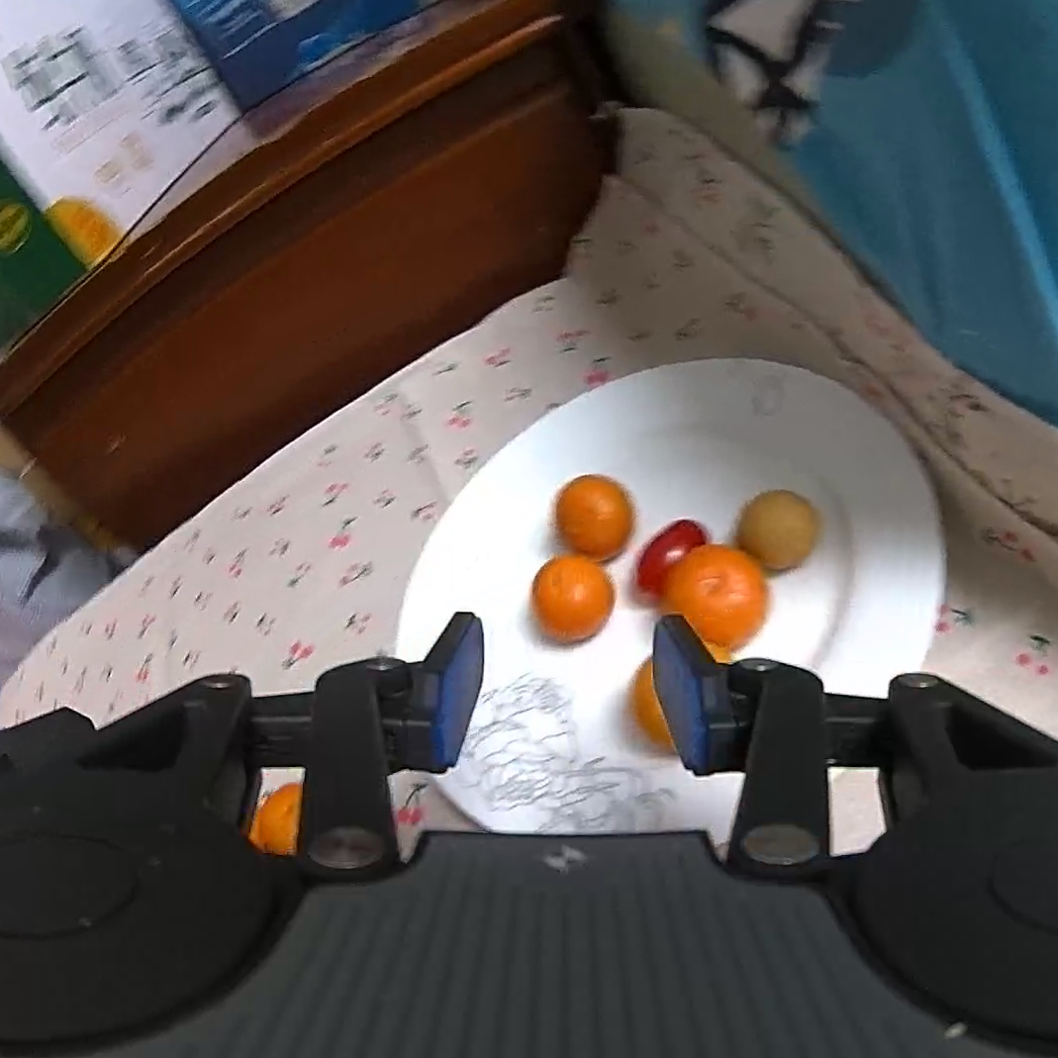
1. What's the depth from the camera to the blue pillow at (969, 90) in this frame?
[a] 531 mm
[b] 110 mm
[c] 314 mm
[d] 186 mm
b
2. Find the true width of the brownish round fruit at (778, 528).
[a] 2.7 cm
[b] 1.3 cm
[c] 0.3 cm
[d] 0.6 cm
a
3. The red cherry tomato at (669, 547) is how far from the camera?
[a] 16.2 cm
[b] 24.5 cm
b
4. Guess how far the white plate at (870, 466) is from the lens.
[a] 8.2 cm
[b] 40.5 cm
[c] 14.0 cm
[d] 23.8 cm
d
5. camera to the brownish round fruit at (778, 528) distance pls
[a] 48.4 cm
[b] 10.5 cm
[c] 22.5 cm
c
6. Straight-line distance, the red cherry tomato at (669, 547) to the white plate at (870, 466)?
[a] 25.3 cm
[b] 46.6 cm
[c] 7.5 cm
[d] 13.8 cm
c
